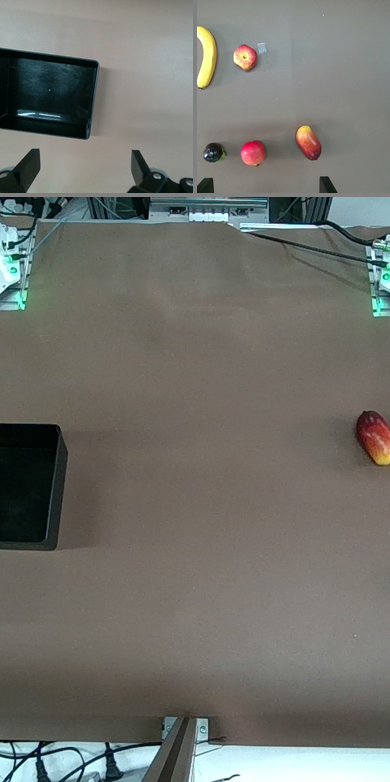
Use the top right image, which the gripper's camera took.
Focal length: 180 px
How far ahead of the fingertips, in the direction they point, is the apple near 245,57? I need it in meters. It's 0.369 meters.
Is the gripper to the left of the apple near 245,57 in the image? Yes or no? No.
